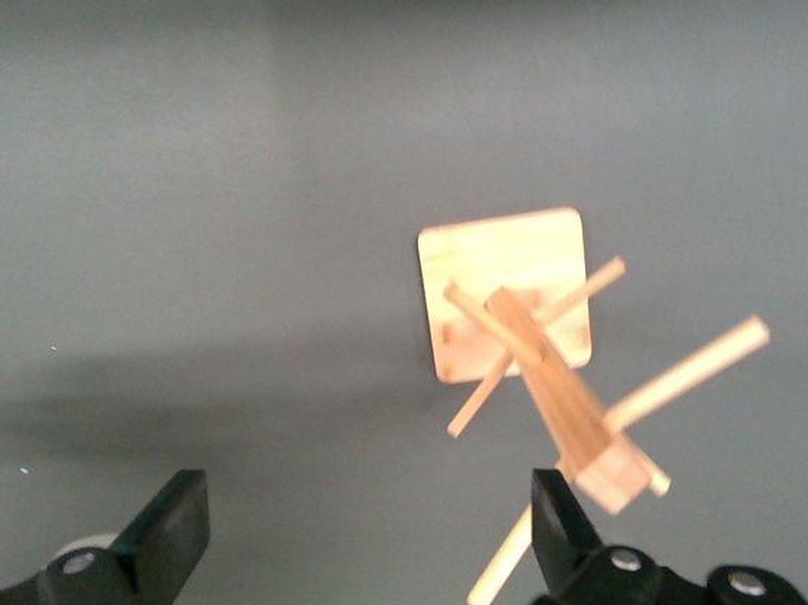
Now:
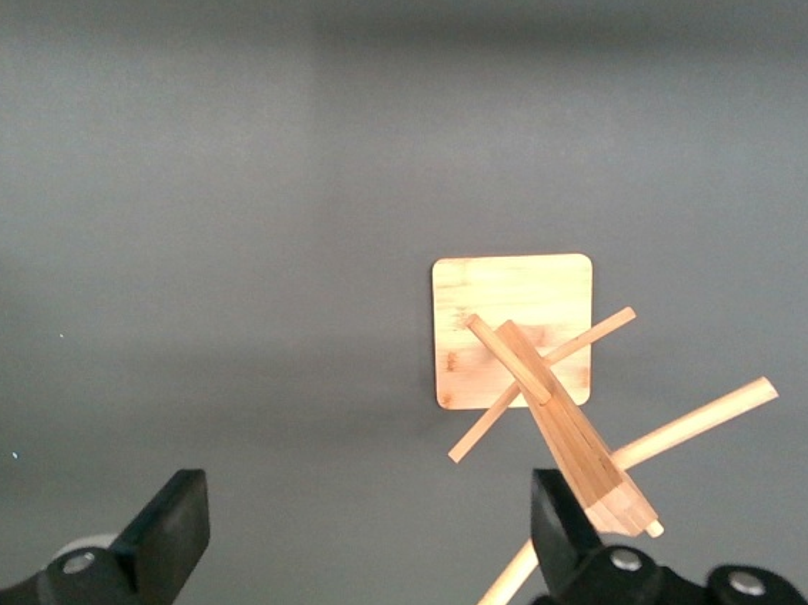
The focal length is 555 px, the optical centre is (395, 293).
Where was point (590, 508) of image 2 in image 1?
[582, 473]
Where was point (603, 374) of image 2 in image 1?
[602, 329]
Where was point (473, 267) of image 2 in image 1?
[458, 235]
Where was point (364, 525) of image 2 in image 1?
[378, 504]
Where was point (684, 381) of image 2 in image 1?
[686, 329]
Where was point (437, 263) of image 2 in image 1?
[422, 235]
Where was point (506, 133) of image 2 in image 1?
[478, 92]
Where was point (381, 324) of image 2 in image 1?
[372, 303]
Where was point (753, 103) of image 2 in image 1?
[733, 32]
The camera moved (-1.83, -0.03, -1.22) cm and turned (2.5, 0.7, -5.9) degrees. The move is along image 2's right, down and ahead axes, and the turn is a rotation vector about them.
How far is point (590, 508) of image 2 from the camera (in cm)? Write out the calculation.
Match in image 1: (582, 473)
Lens distortion: small
Corrected for the turn = (582, 473) rotated by (-2.5, -0.7, 5.9) degrees = (556, 518)
Shift in x = 556 - 590 = -34 px
Pixels from centre = 556 - 395 = 161 px
Depth = (focal length · move right - pixels from centre · move ahead) / shift = (555 · (-1.83) - 161 · (-1.22)) / (-34) = (-1015.65 - (-196.42)) / (-34) = -819.23 / (-34) = 24.1 cm
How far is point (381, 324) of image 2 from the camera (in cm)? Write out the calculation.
Match in image 1: (372, 303)
Lens distortion: small
Corrected for the turn = (372, 303) rotated by (-2.5, -0.7, 5.9) degrees = (363, 324)
Shift in x = 363 - 381 = -18 px
Pixels from centre = 363 - 395 = -32 px
Depth = (focal length · move right - pixels from centre · move ahead) / shift = (555 · (-1.83) - (-32) · (-1.22)) / (-18) = (-1015.65 - 39.04) / (-18) = -1054.69 / (-18) = 58.6 cm
